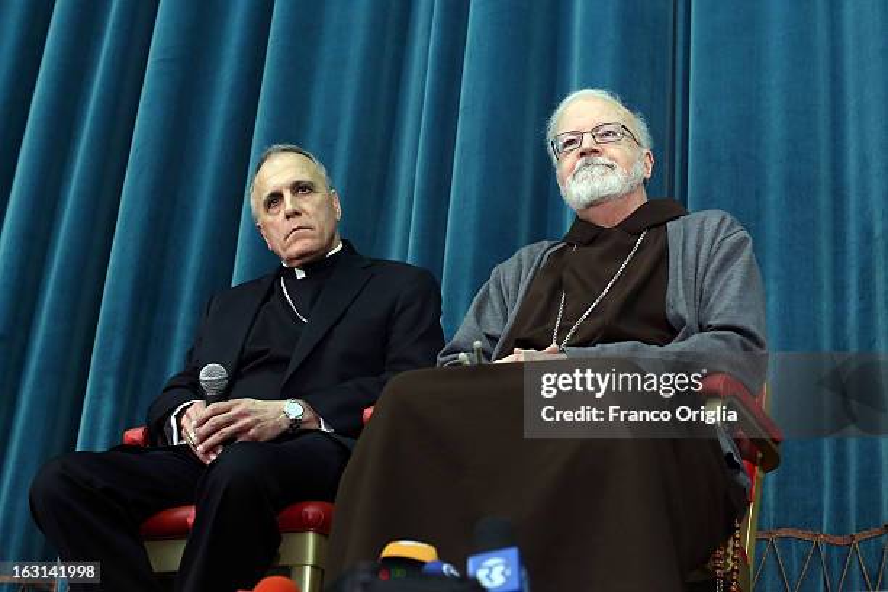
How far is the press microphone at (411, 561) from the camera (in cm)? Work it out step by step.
Opposite edges: (378, 562), (438, 553)
Physical span parallel to the image plane ≈ 6.6 cm
Span in pixels = √((438 - 378)² + (562 - 553)²) = 61 px
Focal length ≈ 1170 px
Distance from the camera = focal length · physical span / span in pixels = 1170 · 6.6 / 61 = 126.6 cm
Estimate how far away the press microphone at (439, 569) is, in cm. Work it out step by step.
Opposite edges: (421, 569), (460, 574)
Physical span parallel to the image plane ≈ 4.0 cm
Span in pixels = √((460 - 421)² + (574 - 569)²) = 39 px
Distance from the camera = focal length · physical span / span in pixels = 1170 · 4.0 / 39 = 120.0 cm
